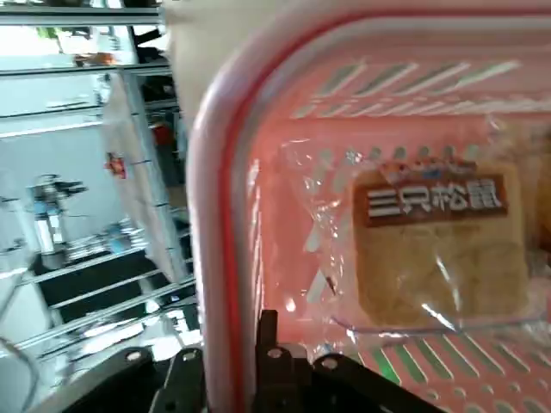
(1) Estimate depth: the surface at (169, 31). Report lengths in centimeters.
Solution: 107.8
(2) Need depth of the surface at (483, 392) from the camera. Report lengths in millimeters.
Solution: 191
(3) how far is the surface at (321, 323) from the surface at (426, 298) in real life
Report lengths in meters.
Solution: 0.076
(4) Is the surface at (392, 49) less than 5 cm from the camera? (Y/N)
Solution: N
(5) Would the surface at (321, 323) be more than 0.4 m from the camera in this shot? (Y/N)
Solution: N
